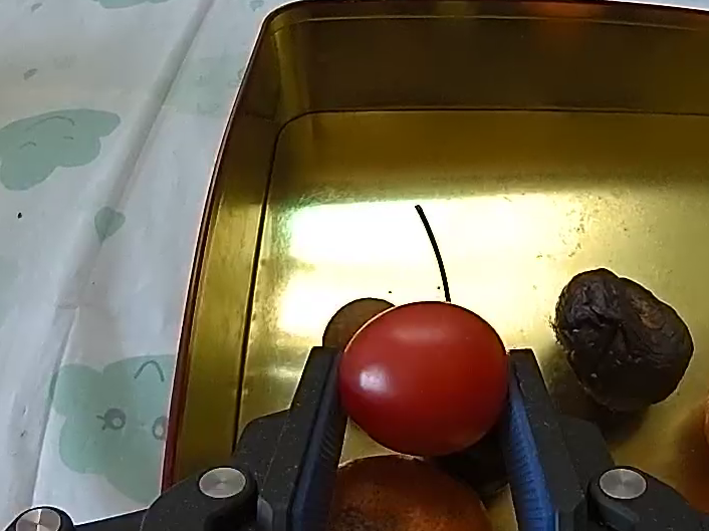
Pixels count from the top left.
### To grasp the glossy round red tomato, what opening width is needed? In inches, please. Leave out the unit.
1.2

### What depth would a depth sensor at the camera report for the glossy round red tomato? In inches, please. Leave out the unit.
4.0

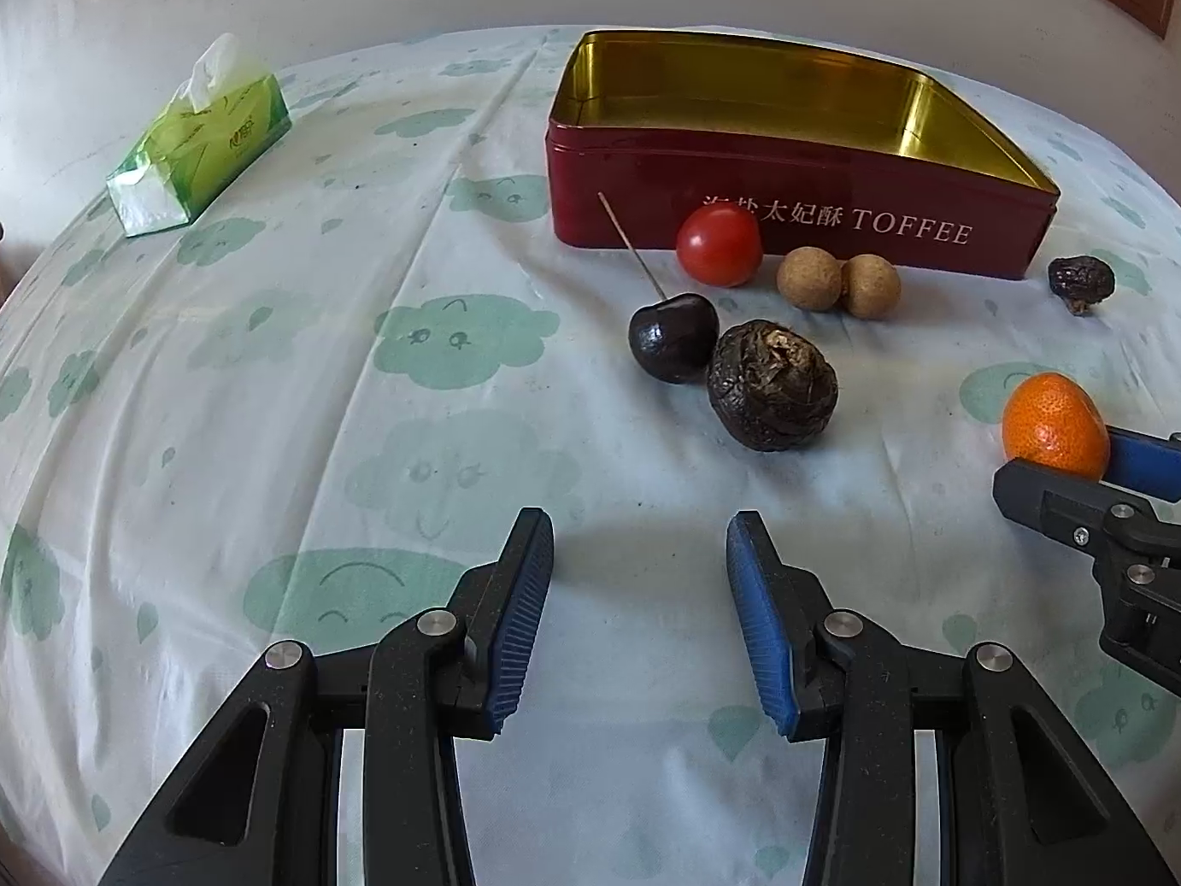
### To grasp the red tomato, what opening width is needed? In inches, please. Leave out the unit.
1.2

### What depth would a depth sensor at the camera report for the dark cherry at (674, 334)? In inches, please. Leave out the unit.
5.8

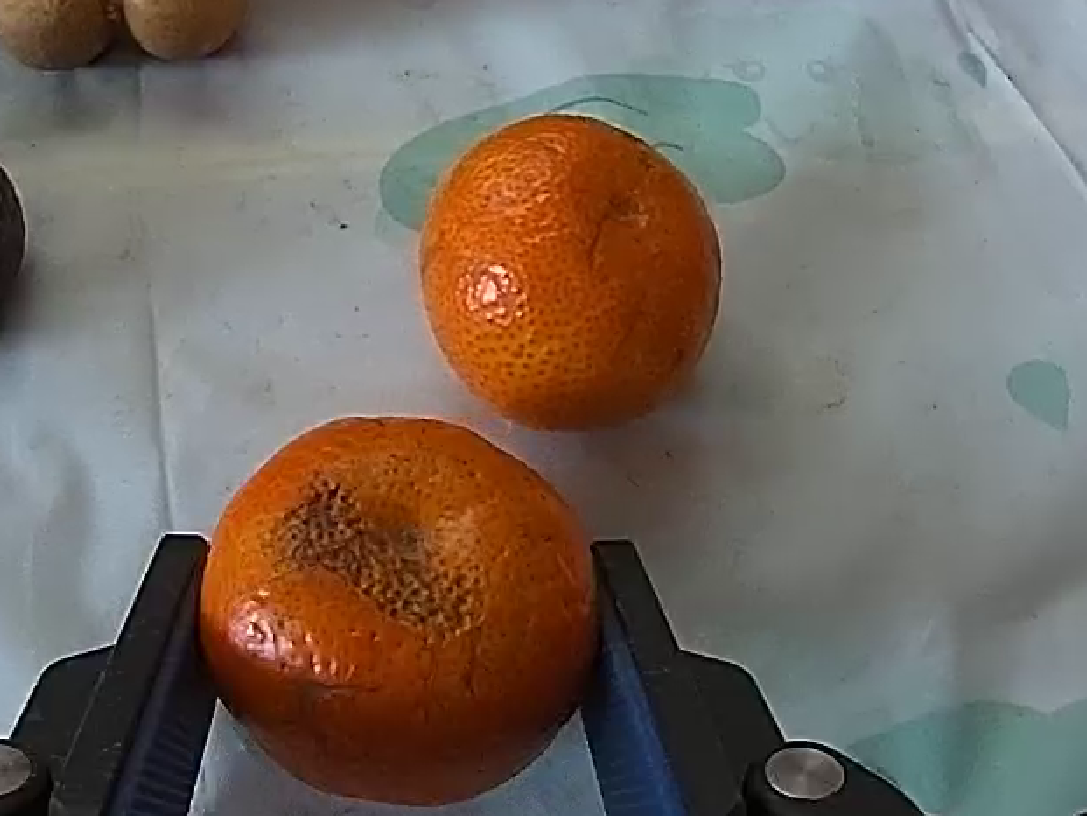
### To grasp the blemished orange at (401, 629), what opening width is needed? In inches, please. Leave out the unit.
1.5

### What depth would a depth sensor at the camera report for the blemished orange at (401, 629)? In inches, please. Leave out the unit.
3.7

